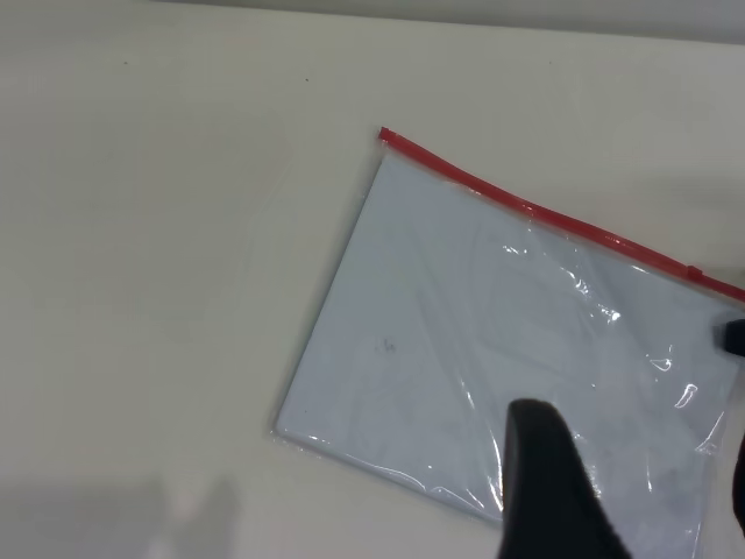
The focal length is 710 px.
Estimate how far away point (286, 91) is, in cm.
50.9
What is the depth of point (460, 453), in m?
0.465
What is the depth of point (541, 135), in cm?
55.7
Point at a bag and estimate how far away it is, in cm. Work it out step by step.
Position in the image: (466, 338)
Edge pixels: (332, 282), (718, 439)
Apparent size = sqrt((718 - 332)^2 + (439 - 282)^2) = 417 px
Real size ≈ 30.3 cm
Depth = focal length * real size / apparent size = 710 * 30.3 / 417 = 51.6 cm
